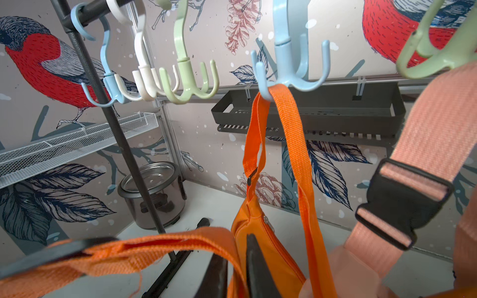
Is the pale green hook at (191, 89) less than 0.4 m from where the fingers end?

Yep

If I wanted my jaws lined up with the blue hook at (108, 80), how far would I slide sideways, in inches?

Left by 8.1 in

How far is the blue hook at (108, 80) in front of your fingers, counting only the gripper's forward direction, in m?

0.215 m

